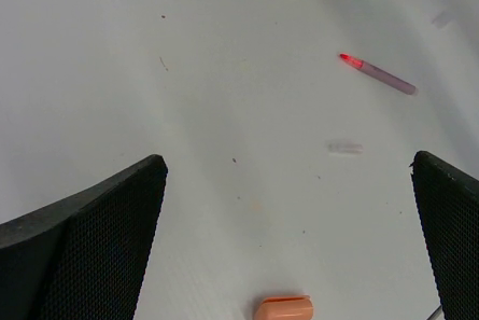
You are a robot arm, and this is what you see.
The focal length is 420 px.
- tool tip to the red-tipped pen: 33cm.
- tool tip to the orange cap: 20cm.
